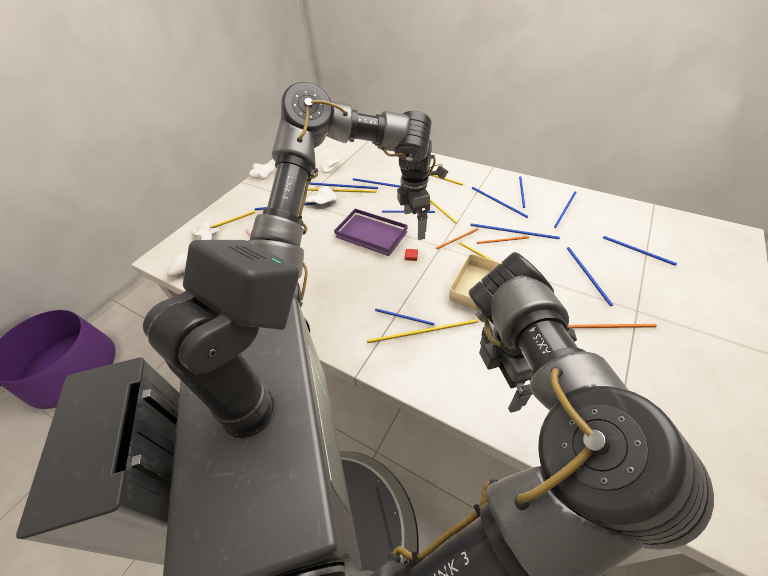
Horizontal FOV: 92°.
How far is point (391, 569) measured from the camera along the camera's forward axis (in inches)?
14.06

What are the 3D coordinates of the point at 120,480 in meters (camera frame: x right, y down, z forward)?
(-0.272, 0.199, 0.385)

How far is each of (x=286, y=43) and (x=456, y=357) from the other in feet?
9.15

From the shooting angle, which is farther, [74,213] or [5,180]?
[74,213]

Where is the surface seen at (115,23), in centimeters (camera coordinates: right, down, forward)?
(-129.7, -127.8, 179.8)

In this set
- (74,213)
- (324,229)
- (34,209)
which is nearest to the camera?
(324,229)

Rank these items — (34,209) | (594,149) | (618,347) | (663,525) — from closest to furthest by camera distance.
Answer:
(663,525) → (618,347) → (34,209) → (594,149)

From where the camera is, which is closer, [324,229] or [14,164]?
[324,229]

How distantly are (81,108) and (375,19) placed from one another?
1.88 m

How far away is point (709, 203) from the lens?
2329 millimetres

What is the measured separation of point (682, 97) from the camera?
6.708 feet

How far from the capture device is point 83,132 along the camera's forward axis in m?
1.84

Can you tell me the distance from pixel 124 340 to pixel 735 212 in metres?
3.67

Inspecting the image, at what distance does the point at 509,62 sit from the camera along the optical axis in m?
2.34

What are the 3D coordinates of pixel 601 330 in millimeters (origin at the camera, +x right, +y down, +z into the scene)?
(595, 116, 1018)

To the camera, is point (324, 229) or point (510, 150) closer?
point (324, 229)

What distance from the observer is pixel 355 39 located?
273.2 centimetres

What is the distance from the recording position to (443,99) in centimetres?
271.3

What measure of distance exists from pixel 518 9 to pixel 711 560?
2558 millimetres

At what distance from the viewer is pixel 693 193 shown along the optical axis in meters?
2.33

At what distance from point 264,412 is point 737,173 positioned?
9.489 feet

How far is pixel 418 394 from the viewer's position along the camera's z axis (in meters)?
0.93

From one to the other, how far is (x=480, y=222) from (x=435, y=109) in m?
1.83
